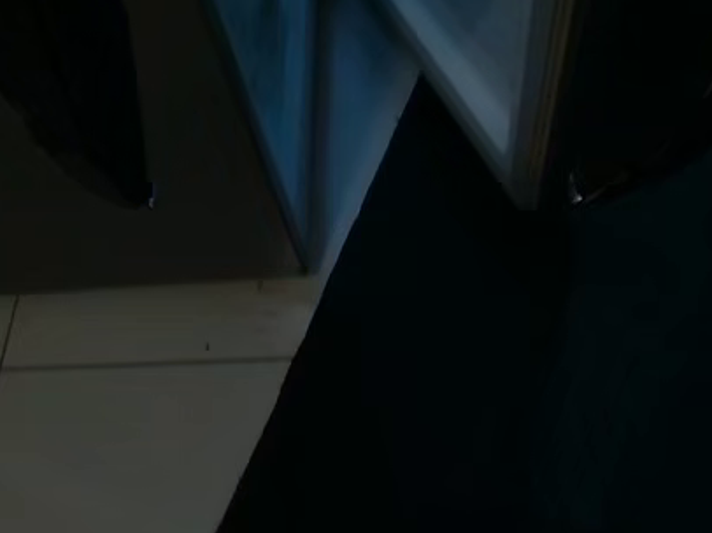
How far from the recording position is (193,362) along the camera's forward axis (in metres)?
0.894

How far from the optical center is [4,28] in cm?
7.0

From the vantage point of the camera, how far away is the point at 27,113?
0.082m

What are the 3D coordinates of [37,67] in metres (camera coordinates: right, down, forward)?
(-0.035, -0.022, 0.075)

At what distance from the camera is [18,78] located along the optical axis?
3.01 inches

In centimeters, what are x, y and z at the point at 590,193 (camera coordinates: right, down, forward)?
(3.4, -1.1, 10.7)

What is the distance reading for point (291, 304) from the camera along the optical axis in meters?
0.917

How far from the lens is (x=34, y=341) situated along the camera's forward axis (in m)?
0.941

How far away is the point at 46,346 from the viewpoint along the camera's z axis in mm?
936

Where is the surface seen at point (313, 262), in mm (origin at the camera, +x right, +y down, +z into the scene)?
(-58, -6, 939)

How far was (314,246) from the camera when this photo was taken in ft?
3.120

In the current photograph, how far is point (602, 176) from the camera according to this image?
102mm
